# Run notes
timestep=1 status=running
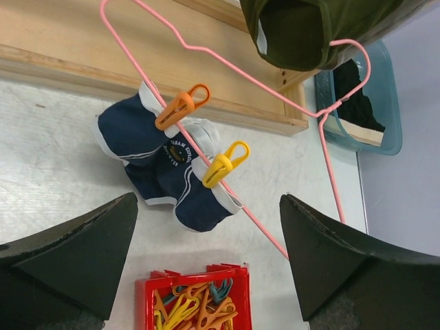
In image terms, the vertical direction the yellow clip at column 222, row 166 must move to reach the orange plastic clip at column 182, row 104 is up.
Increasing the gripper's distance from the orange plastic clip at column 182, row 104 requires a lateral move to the right.
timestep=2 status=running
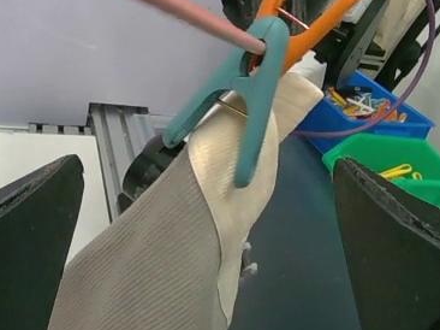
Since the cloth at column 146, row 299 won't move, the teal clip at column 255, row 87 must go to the left in the image to meet it.
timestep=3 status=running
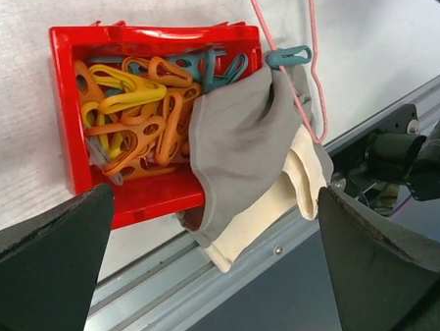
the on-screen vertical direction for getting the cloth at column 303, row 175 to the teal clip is up
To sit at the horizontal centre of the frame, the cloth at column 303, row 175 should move left.
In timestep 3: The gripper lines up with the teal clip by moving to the right.
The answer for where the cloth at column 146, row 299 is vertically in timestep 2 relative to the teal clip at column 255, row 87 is down.
